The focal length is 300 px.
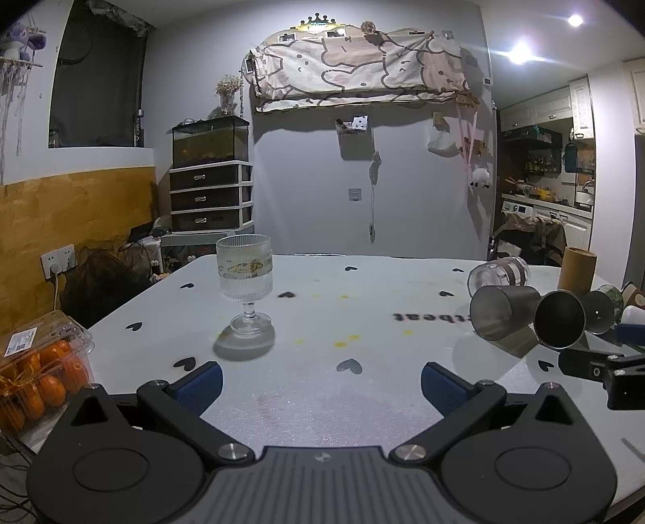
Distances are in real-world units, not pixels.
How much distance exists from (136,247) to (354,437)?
3.940 ft

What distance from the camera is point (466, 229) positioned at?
1.257 meters

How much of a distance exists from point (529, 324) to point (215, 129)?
4.087 ft

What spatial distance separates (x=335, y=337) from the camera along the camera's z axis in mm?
386

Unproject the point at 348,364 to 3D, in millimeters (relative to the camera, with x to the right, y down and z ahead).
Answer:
(29, 78, 329)

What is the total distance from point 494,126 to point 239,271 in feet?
4.463

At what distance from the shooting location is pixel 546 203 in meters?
2.045

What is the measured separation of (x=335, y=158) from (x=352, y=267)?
766mm

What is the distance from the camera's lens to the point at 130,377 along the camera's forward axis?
0.290 meters

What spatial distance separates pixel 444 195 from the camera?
1.218 metres

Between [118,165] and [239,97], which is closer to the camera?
[118,165]

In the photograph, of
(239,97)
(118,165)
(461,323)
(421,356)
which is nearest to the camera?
(421,356)

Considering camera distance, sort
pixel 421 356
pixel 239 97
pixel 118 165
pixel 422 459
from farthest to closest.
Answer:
1. pixel 239 97
2. pixel 118 165
3. pixel 421 356
4. pixel 422 459

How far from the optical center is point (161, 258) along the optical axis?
44.13 inches

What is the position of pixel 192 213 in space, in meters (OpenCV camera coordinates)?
(-0.540, -0.338, 1.141)

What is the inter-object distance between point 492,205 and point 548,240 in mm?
367

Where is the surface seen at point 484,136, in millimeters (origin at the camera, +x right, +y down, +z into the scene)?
(736, -717, 1080)

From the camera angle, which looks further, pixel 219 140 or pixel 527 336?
pixel 219 140

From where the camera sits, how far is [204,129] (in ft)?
3.460

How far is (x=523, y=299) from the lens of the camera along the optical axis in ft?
1.132

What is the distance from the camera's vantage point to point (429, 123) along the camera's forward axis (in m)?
1.105

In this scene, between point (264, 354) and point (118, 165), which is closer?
point (264, 354)

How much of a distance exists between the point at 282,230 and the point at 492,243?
1.015 meters
